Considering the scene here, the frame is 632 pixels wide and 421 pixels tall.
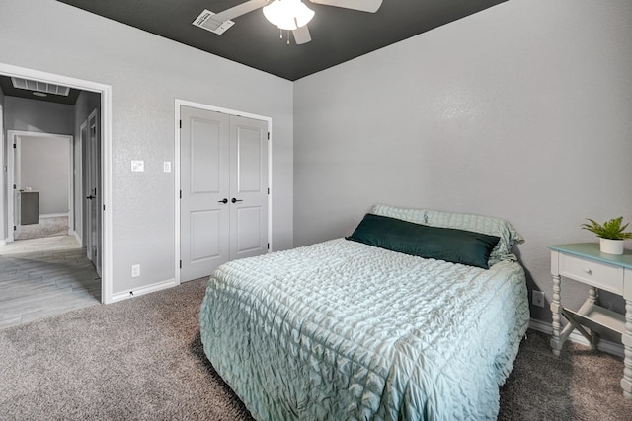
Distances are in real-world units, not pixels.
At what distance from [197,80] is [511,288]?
351cm

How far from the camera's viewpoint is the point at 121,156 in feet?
9.04

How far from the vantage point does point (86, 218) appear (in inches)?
177

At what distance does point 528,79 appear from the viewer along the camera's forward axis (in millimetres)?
2240

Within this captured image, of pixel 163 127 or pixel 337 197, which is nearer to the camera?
pixel 163 127

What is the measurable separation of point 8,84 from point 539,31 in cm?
669

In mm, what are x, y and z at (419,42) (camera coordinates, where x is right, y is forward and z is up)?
(1016, 2854, 1653)

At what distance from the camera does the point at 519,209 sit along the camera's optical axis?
7.64ft

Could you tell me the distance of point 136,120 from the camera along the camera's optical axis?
2.83m

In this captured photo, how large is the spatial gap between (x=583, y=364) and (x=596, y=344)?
31 cm

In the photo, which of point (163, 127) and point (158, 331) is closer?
point (158, 331)

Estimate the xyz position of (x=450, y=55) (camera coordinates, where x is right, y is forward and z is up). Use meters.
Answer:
(1.23, 2.65, 1.42)

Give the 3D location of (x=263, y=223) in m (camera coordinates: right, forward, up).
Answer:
(-0.73, 4.03, -0.18)

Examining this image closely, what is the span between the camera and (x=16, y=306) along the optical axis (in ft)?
8.71

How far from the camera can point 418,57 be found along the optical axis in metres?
2.87

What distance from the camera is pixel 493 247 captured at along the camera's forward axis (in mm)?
2160

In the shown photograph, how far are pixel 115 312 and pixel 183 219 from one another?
3.55 ft

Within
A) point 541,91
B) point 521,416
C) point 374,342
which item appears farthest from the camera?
point 541,91

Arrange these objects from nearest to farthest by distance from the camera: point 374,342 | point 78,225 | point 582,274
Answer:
1. point 374,342
2. point 582,274
3. point 78,225

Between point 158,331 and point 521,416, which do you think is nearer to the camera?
point 521,416

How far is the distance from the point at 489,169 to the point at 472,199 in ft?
0.95

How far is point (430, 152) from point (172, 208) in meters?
2.73

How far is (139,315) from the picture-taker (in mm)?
2477
